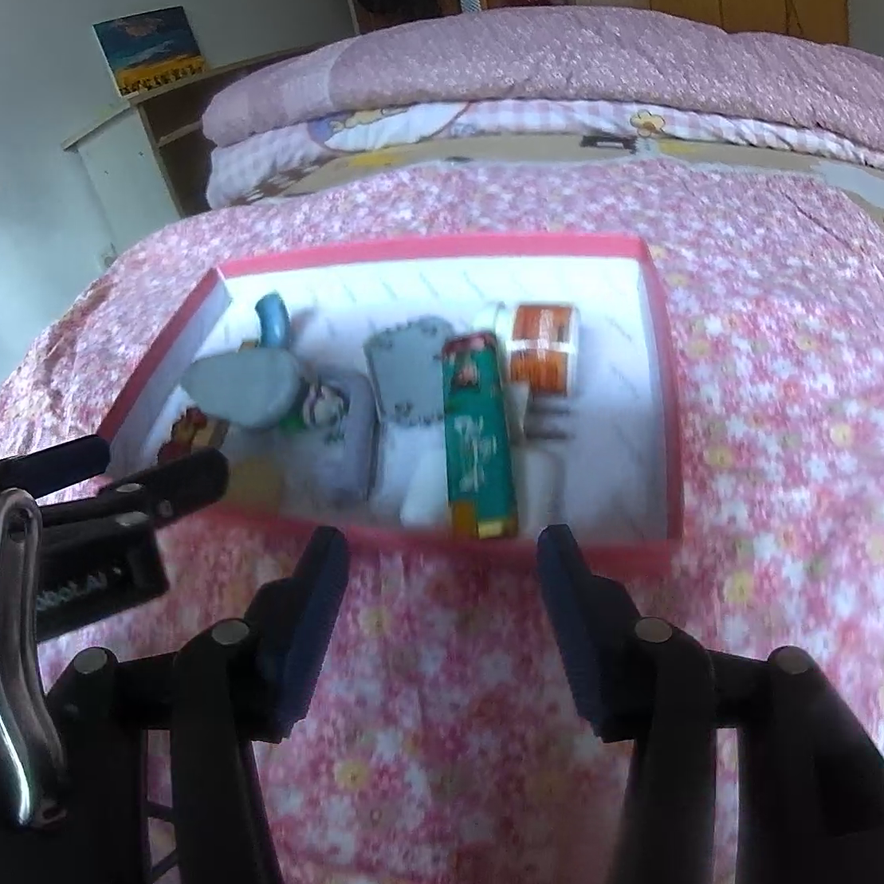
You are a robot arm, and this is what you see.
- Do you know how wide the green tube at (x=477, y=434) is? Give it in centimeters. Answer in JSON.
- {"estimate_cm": 2.3}
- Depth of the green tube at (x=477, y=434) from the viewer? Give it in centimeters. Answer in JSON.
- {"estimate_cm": 16.8}
